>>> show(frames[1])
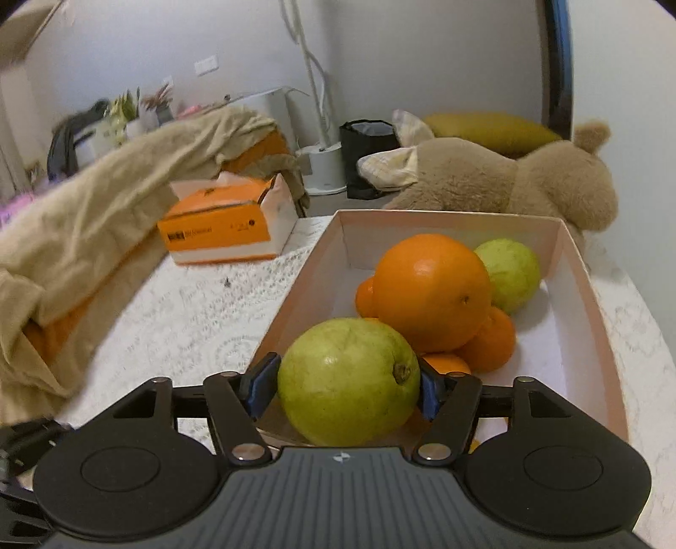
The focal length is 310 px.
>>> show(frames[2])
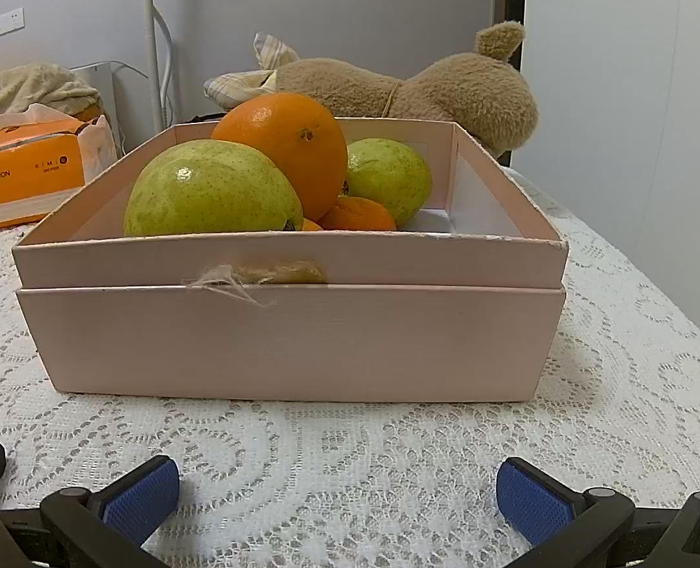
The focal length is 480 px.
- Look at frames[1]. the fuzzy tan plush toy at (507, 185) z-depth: 23.9 cm
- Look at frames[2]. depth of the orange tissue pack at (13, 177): 32.2 cm
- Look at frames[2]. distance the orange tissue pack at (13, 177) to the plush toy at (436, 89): 33.7 cm
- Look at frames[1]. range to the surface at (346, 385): 9.9 cm
